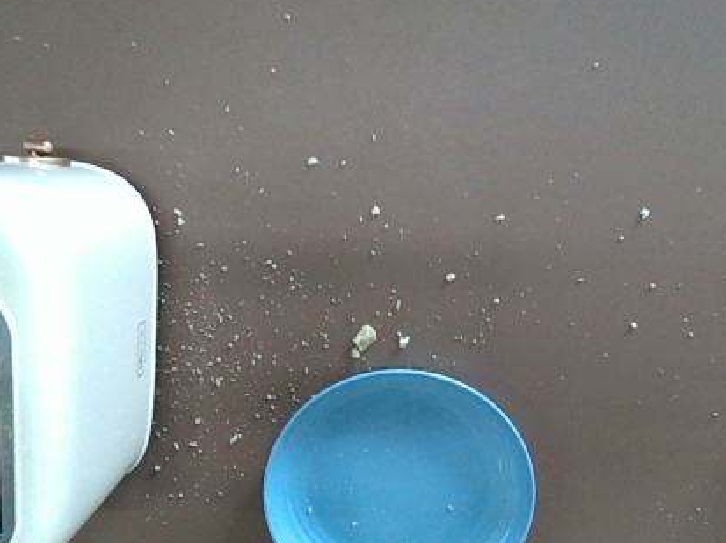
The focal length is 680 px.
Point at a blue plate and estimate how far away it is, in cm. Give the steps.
Position in the image: (401, 485)
Edge pixels: (264, 492), (535, 492)
Apparent size = 535 - 264 = 271 px
True size ≈ 19.7 cm
Depth = focal length * true size / apparent size = 680 * 19.7 / 271 = 49.4 cm
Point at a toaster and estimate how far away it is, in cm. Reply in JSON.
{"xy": [18, 259], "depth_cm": 32.1}
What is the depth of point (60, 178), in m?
0.382
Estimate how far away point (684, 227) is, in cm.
47.0
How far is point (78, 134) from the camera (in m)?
0.463
